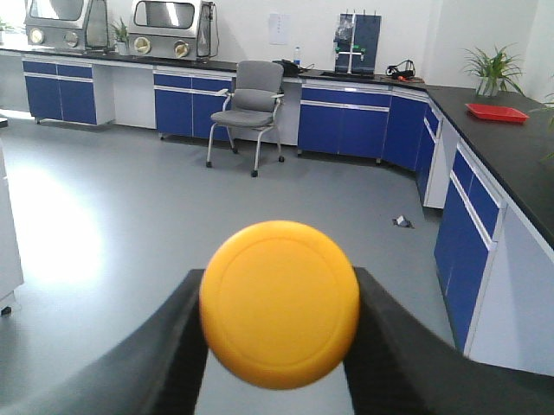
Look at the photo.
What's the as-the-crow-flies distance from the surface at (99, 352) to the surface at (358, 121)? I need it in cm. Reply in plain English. The surface at (358, 121) lies at a distance from the surface at (99, 352) of about 299 centimeters.
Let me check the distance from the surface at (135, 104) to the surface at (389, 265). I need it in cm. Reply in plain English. The 3D distance between the surface at (135, 104) and the surface at (389, 265) comes to 349 centimeters.
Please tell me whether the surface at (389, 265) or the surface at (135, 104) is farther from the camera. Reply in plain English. Between the surface at (389, 265) and the surface at (135, 104), the one lying at greater depth is the surface at (135, 104).
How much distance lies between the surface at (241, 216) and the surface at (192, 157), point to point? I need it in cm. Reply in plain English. Taking depth into account, the surface at (241, 216) and the surface at (192, 157) are 141 centimeters apart.
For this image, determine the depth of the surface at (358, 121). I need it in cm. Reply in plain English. Seen from the camera, the surface at (358, 121) lies at a depth of 391 centimeters.
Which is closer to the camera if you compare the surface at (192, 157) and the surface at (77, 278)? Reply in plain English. Between the surface at (192, 157) and the surface at (77, 278), the lens is nearest to the surface at (77, 278).
